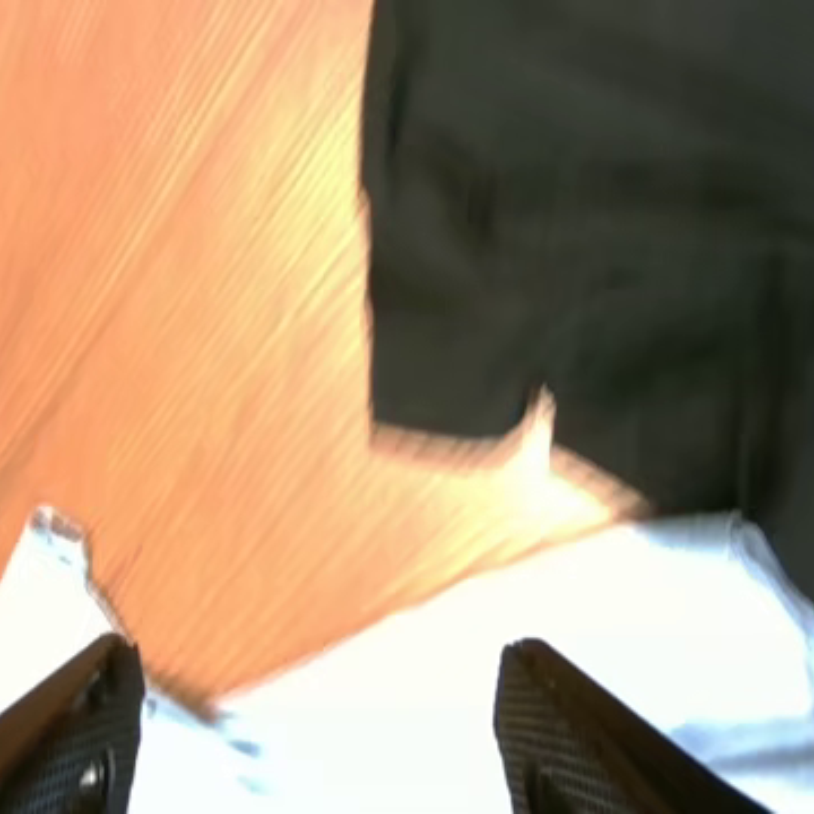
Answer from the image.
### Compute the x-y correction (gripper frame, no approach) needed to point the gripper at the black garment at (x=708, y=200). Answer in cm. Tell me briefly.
Move 12.9 centimeters right and 3.2 centimeters up.

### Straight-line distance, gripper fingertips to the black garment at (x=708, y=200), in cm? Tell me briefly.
Something like 22.1 centimeters.

